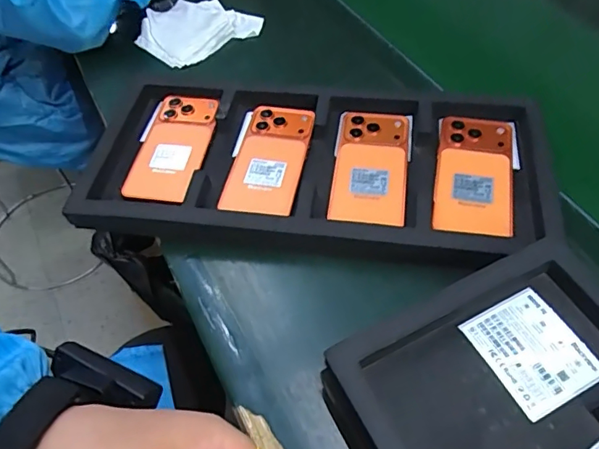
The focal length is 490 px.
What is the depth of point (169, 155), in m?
0.550
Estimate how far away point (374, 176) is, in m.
0.507
